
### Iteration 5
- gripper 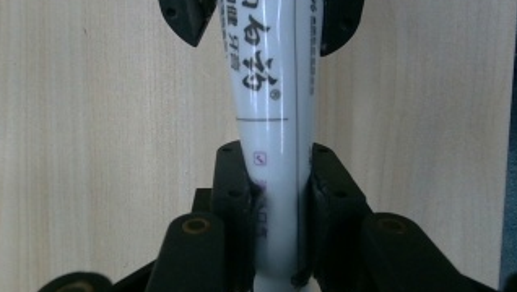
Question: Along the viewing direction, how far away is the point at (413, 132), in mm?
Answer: 155 mm


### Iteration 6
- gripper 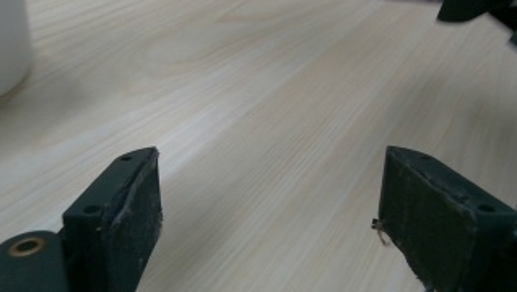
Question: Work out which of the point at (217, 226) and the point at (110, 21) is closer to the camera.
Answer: the point at (217, 226)

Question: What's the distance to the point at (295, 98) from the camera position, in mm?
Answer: 250 mm

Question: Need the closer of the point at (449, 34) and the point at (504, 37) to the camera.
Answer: the point at (449, 34)

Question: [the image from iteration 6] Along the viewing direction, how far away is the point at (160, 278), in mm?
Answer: 148 mm

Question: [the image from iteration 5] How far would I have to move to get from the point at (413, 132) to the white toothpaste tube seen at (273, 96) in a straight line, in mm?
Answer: 111 mm

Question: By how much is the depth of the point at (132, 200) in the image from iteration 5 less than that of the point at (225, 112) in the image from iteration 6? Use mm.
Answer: 55 mm

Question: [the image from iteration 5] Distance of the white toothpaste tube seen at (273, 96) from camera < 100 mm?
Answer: yes

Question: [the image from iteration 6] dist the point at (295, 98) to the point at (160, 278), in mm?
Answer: 152 mm

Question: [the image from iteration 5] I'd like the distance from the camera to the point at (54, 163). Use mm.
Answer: 162 mm

